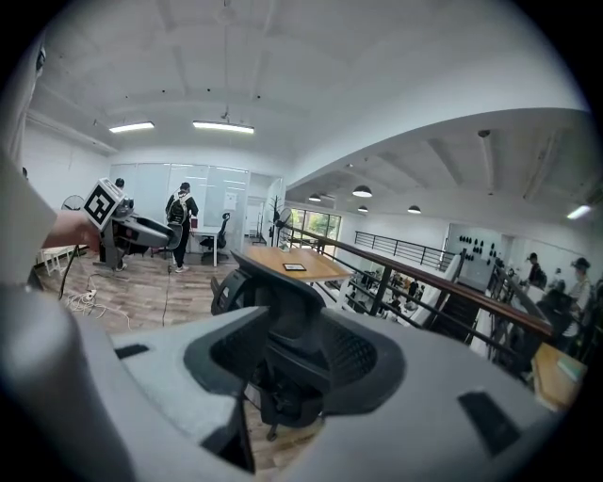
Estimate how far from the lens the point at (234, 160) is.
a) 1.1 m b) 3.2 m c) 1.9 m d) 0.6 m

b)

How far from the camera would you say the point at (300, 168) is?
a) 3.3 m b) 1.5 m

a)

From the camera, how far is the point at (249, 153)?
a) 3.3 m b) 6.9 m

a)

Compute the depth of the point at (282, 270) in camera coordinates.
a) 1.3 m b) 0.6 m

a)

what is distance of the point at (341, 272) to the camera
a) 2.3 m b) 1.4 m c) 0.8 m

b)

